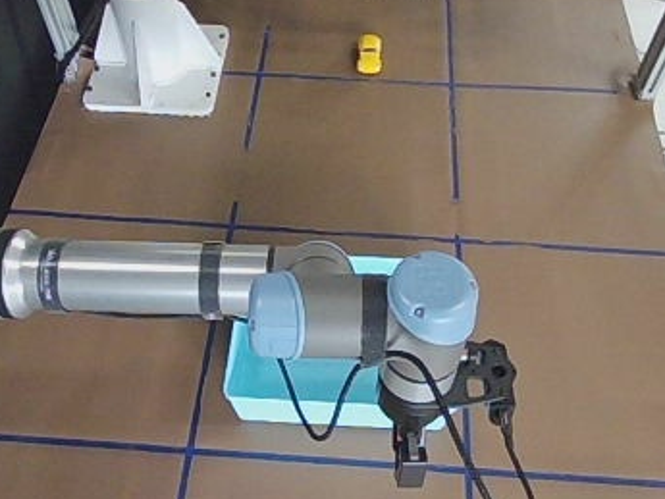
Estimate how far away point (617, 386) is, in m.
1.085
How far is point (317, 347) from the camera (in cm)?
60.3
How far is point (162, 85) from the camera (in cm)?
143.4
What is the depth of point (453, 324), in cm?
57.4
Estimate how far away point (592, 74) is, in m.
1.488
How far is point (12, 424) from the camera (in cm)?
104.7
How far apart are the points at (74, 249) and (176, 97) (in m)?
0.759
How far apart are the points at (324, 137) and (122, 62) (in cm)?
45.5
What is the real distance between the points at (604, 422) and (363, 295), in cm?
63.0
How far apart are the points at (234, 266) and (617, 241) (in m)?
0.792
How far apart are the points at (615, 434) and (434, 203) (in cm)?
48.8
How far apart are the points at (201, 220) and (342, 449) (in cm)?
48.0
